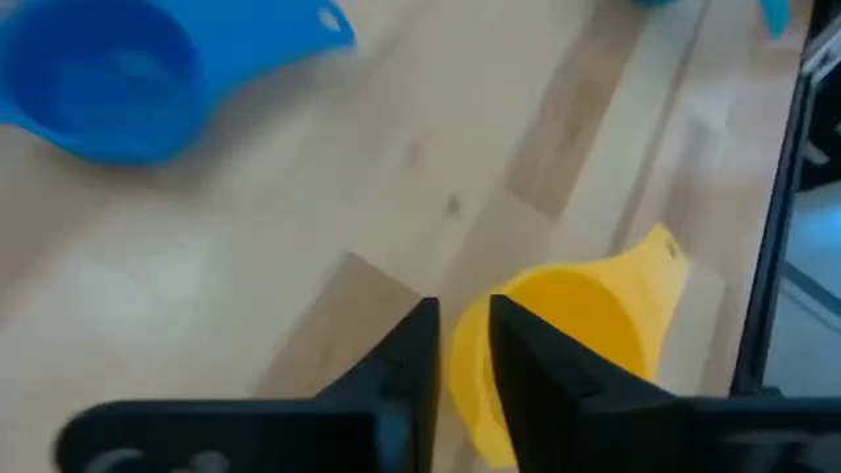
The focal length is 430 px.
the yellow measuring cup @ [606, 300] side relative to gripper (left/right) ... right
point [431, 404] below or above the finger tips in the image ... below
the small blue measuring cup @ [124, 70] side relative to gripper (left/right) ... left
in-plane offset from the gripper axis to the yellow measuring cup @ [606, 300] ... right by 65 mm, then down by 28 mm
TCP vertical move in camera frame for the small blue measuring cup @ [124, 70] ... up
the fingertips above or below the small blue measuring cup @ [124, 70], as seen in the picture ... below
